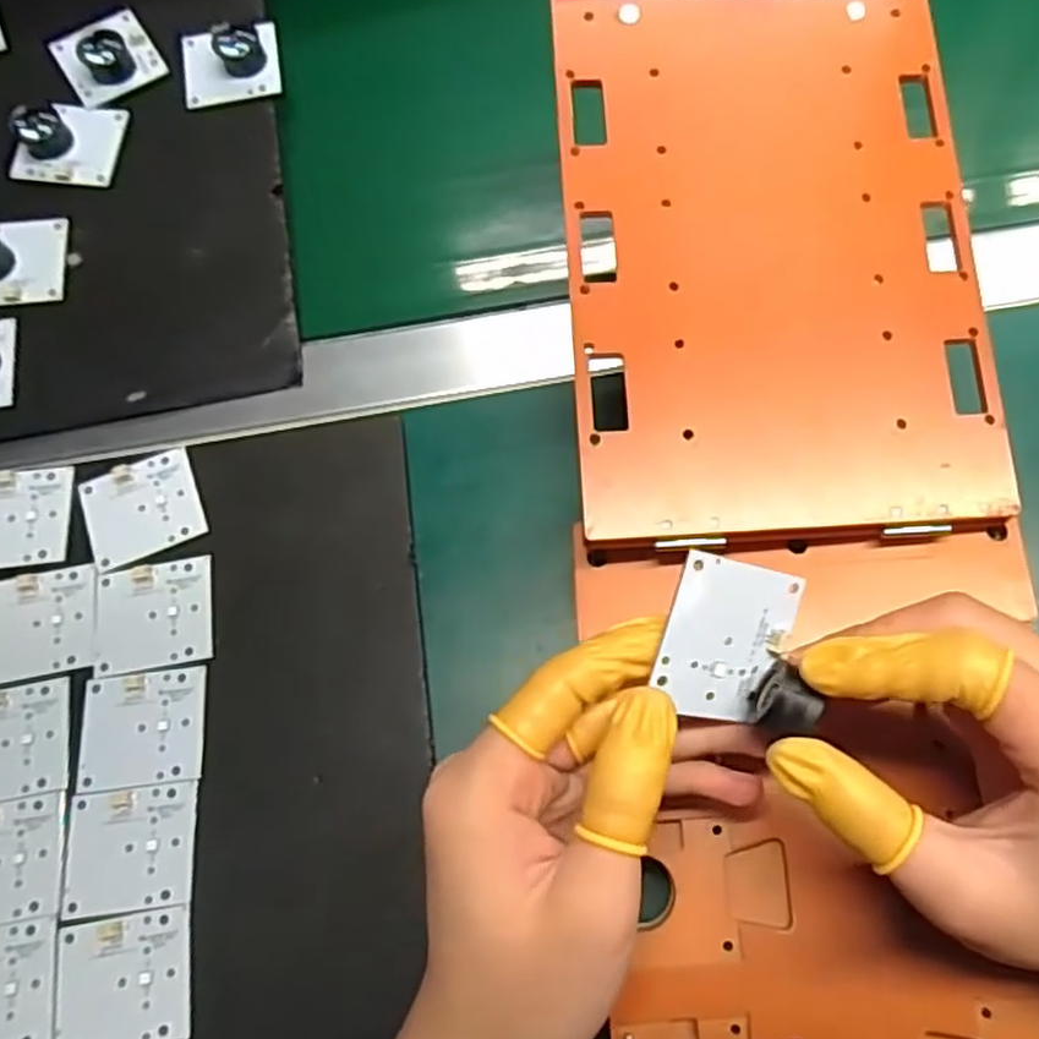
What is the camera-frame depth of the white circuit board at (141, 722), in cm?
31.1
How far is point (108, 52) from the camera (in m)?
0.40
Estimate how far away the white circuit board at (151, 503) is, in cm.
34.6
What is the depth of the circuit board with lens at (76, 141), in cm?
39.2
